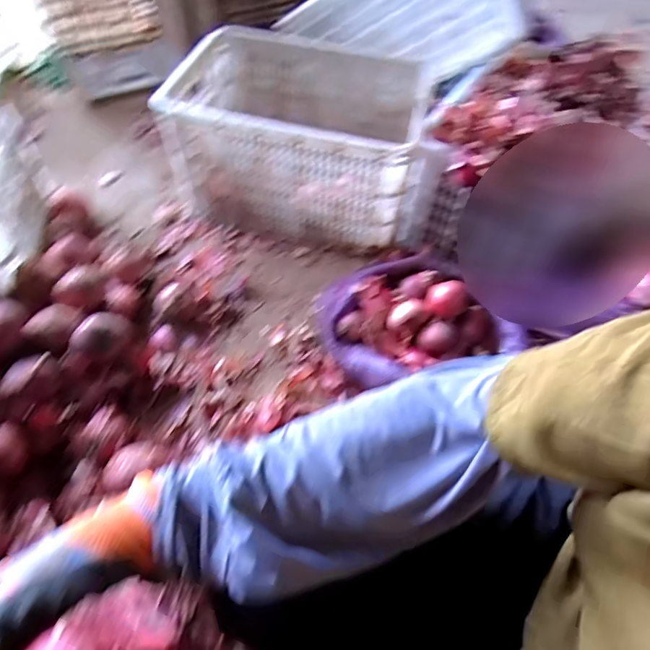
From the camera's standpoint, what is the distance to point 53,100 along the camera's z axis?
4.663 feet

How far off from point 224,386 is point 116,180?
2.521 ft

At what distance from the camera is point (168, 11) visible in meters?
1.541

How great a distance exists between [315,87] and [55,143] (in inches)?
34.55

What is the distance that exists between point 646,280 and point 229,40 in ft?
3.438

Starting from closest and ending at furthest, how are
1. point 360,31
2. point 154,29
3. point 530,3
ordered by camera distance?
point 360,31 → point 154,29 → point 530,3

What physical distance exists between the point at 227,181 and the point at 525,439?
93.6 centimetres

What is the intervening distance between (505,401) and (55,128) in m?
1.653

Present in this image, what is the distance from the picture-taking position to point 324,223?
1.042 metres

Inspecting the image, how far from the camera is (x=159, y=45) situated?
1668 mm

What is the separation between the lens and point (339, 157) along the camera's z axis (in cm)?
88.2

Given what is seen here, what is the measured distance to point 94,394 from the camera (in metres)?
0.747

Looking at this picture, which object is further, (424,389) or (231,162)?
(231,162)

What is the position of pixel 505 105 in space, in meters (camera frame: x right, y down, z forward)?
(0.334, -0.406, 0.827)

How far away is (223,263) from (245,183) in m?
0.188

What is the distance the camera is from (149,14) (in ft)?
5.271

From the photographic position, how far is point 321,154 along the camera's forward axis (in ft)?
2.915

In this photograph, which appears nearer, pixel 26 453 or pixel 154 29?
pixel 26 453

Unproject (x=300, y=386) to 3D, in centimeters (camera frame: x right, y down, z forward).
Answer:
(-4.7, 11.9, 87.1)

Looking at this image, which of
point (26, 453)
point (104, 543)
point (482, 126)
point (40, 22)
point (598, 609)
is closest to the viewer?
point (104, 543)

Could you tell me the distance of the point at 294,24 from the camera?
1.247 meters

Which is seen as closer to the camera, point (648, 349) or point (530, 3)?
point (648, 349)

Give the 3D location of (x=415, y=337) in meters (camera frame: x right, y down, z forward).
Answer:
(0.168, 0.023, 0.826)
